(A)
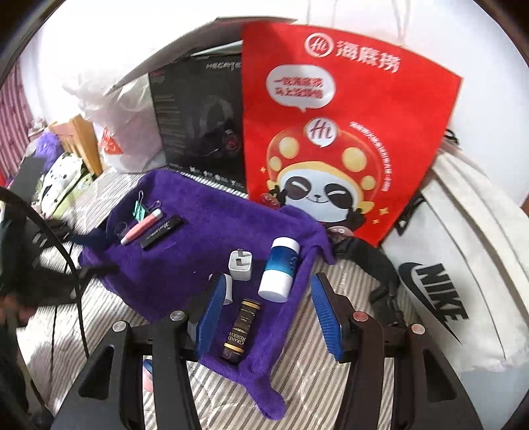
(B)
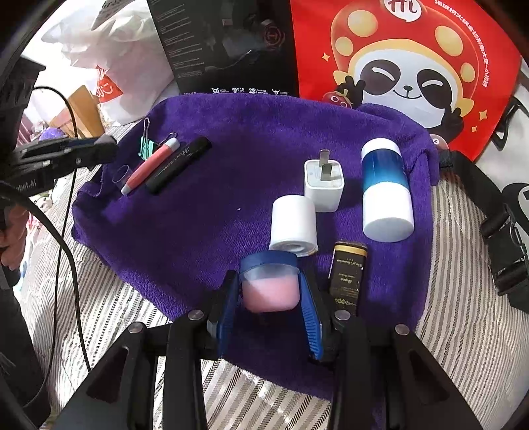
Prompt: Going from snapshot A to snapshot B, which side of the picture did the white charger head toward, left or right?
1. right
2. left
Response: 1. right

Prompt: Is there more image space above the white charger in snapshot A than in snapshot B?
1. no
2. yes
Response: 2. yes

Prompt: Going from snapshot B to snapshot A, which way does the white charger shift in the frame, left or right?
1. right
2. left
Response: 2. left

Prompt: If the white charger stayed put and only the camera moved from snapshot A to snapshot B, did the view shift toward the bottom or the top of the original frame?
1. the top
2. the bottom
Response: 2. the bottom

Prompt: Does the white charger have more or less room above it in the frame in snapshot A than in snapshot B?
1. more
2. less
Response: 1. more

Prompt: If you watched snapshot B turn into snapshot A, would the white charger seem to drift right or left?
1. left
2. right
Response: 1. left

